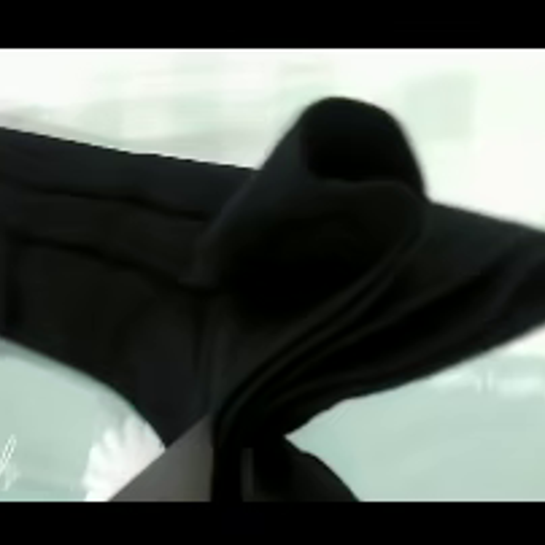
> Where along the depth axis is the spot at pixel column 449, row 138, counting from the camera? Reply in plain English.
Roughly 36.6 cm.
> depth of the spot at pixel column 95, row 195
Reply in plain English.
Looks like 41.3 cm.
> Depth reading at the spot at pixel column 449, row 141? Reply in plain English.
The depth is 36.6 cm.
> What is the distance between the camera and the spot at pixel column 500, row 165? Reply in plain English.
35.5 cm or so.
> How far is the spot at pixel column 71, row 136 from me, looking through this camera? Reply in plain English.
47.1 cm from the camera.
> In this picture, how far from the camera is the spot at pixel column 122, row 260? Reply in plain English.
The camera is 40.1 cm from the spot at pixel column 122, row 260.
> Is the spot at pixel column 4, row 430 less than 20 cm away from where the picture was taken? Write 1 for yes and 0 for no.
0
